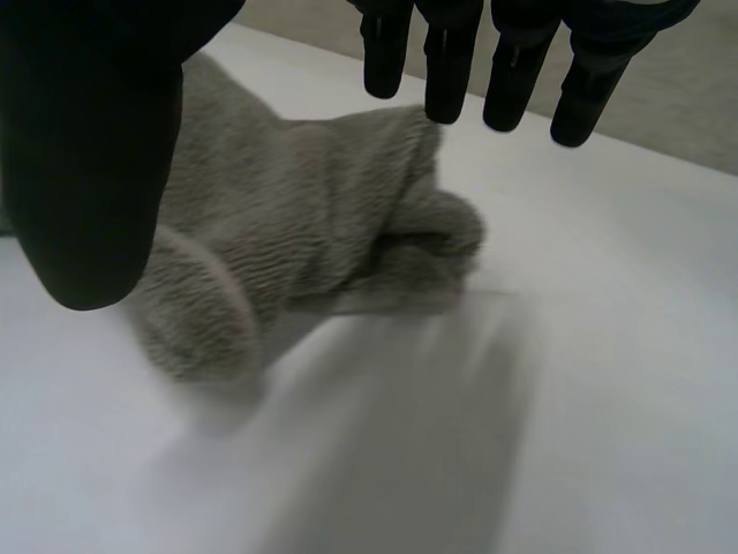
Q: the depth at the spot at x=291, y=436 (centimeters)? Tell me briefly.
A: The estimated depth of the spot at x=291, y=436 from the camera is 17.8 cm.
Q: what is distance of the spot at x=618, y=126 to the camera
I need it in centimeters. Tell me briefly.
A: The spot at x=618, y=126 lies at roughly 63.2 cm from the camera.
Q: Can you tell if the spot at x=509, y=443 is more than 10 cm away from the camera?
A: Yep
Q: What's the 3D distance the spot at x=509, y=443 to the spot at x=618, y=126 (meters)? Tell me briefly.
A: The real-world distance between the spot at x=509, y=443 and the spot at x=618, y=126 is approximately 0.602 m.
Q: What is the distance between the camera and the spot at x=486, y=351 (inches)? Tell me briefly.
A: The spot at x=486, y=351 has a depth from the camera of 9.0 in.
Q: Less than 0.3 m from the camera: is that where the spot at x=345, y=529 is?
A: Yep
